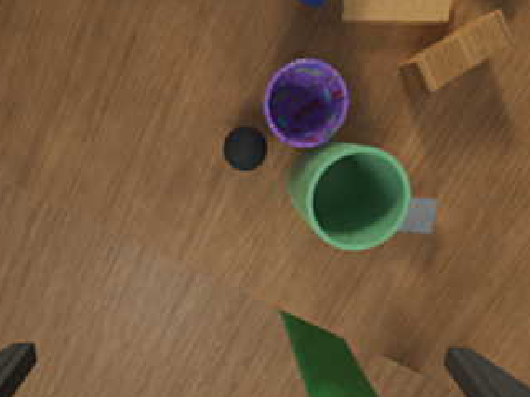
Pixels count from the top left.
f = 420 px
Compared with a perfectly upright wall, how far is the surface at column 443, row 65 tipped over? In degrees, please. 90
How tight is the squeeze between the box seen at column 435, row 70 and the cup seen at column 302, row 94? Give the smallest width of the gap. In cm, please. 7.9
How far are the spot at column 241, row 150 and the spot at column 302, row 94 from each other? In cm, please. 8.9
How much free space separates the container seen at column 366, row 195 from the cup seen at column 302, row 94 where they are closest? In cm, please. 0.7
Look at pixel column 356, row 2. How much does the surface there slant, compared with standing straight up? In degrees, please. 90
